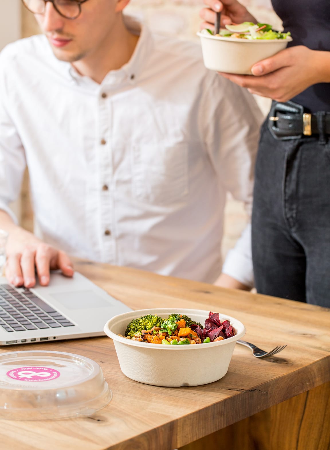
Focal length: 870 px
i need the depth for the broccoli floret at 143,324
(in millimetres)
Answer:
1135mm
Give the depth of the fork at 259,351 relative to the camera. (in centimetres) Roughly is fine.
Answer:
122cm
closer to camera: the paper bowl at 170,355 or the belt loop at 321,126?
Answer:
The paper bowl
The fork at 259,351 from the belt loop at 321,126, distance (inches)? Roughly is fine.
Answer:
20in
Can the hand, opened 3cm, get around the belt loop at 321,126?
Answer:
Yes
